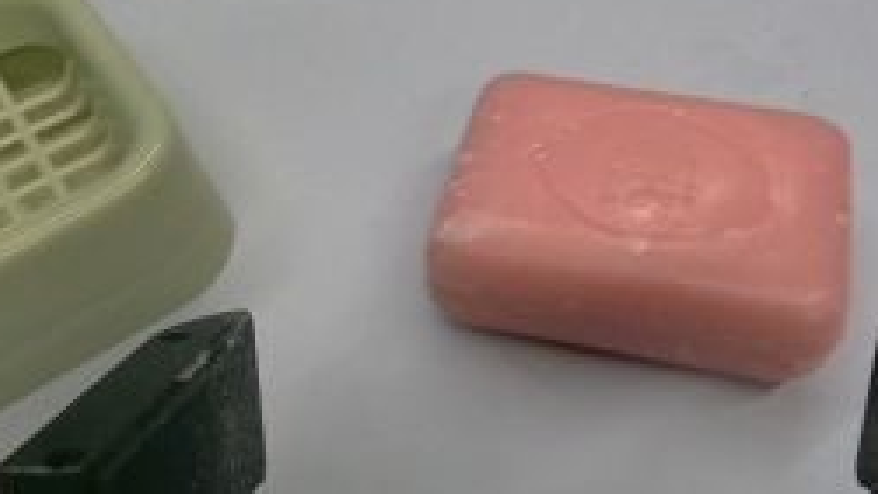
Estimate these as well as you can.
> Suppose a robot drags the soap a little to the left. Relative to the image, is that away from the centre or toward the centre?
Toward the centre
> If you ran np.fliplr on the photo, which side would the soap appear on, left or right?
Left
